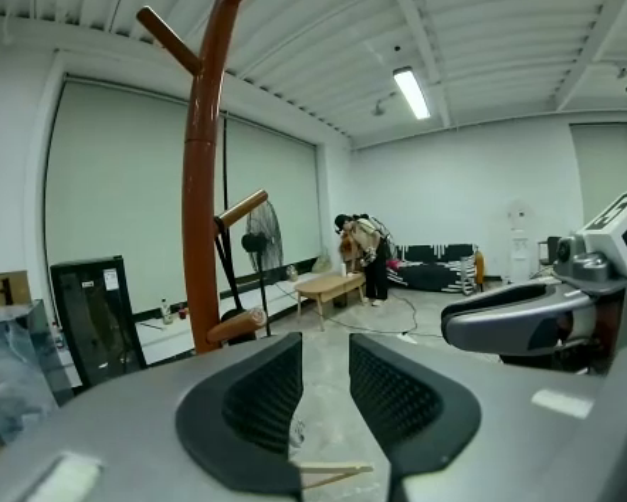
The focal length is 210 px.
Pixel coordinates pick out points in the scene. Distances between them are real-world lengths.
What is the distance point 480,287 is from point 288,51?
144.33 inches

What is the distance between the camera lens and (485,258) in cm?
270.4

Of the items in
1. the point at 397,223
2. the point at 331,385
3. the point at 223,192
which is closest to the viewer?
the point at 331,385

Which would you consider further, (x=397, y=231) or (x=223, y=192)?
(x=397, y=231)

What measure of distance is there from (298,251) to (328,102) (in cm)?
216.8

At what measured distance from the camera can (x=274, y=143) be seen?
2.74 meters

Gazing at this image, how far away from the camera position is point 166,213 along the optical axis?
176.3 cm

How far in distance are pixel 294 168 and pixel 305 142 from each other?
1.875ft

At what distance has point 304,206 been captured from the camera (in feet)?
10.52

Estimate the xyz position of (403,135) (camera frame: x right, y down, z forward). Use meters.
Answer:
(1.538, -1.985, 3.186)

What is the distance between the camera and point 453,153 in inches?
110.58

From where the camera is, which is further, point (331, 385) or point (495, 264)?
point (495, 264)

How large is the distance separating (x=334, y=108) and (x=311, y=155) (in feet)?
2.77

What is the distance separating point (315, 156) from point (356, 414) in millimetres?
3445

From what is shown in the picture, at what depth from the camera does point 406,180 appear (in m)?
3.35

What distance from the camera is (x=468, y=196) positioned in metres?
2.76

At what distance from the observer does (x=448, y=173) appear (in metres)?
2.90

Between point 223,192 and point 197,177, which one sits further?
point 223,192

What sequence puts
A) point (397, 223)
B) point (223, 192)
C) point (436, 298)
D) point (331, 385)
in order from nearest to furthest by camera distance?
point (331, 385) → point (223, 192) → point (436, 298) → point (397, 223)

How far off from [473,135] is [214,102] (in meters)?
3.88

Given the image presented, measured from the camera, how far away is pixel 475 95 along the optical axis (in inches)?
78.89

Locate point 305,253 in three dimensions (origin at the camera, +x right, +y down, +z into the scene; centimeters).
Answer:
(-11.8, 3.3, 322.3)

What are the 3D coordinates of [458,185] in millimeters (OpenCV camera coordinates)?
(2270, -1015, 2831)
